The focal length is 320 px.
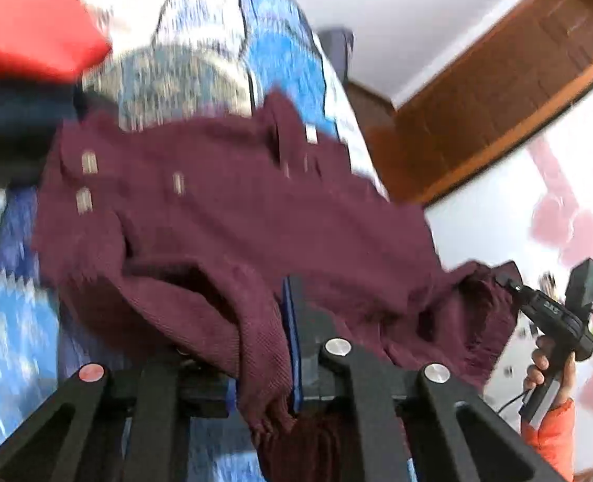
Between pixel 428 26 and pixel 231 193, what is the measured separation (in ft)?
6.579

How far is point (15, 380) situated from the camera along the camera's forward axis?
0.164 metres

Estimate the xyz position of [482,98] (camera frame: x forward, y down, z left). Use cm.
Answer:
(166.3, -85.8, -121.4)

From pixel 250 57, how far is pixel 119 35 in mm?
224

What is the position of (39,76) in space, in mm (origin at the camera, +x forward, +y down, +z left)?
(151, -112, 181)

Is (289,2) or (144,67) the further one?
(289,2)

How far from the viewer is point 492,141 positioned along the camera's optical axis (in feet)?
5.379

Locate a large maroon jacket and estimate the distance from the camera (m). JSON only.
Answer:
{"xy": [223, 223], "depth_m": 0.274}

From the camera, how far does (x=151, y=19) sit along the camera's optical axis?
0.400 metres

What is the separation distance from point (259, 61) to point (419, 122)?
6.137 ft

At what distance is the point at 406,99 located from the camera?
6.921 feet

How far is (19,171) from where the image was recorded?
20.7cm

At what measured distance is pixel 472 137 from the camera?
5.729ft

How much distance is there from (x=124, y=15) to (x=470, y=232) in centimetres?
139.2

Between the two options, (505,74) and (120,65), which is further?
(505,74)

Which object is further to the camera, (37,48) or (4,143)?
(4,143)

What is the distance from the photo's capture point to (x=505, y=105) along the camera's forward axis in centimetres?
154.4

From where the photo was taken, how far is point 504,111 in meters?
1.557
